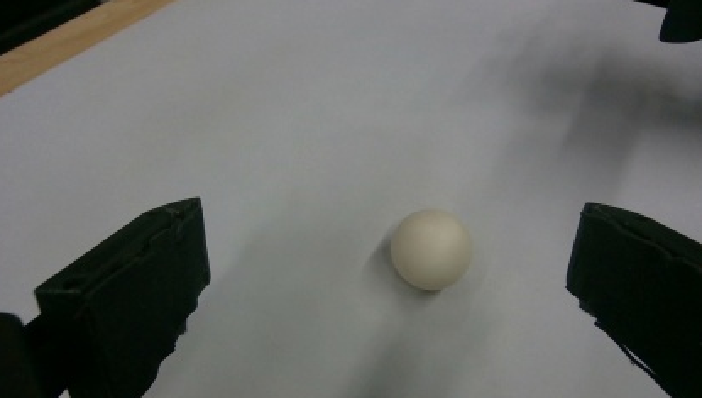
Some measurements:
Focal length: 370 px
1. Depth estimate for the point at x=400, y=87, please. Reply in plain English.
290 millimeters or so.
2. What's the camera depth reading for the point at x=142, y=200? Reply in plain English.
It's about 228 millimeters away.
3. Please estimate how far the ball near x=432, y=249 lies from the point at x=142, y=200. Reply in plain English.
About 178 millimeters.
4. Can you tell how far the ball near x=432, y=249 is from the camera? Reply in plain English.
About 170 millimeters.
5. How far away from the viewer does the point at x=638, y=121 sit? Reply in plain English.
Roughly 269 millimeters.
